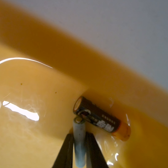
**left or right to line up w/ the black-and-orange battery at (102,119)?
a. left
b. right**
b. right

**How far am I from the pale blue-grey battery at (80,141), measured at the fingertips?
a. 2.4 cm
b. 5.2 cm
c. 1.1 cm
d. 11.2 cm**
c. 1.1 cm

